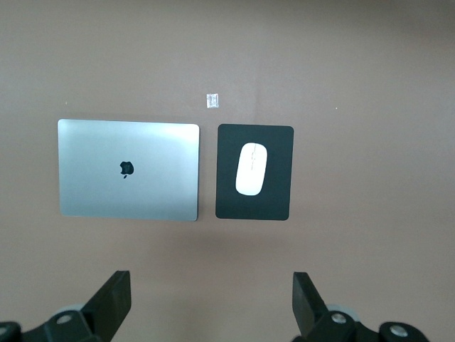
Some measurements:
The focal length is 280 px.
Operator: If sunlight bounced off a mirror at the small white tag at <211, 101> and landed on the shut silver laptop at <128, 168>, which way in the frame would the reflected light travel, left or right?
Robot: left
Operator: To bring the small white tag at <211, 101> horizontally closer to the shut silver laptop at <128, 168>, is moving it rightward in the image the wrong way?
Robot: yes
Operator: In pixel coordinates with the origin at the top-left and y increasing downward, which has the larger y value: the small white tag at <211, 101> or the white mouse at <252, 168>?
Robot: the white mouse
